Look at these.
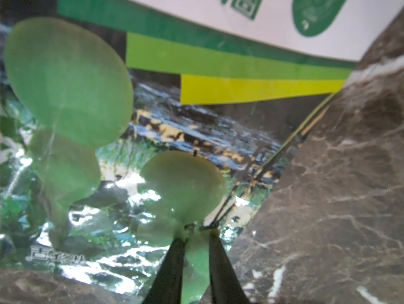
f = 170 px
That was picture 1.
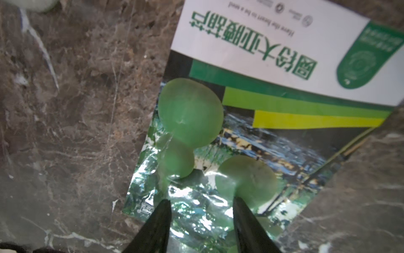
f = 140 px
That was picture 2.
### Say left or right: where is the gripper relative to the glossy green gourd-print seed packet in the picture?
Left.

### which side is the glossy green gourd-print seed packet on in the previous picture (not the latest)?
Left.

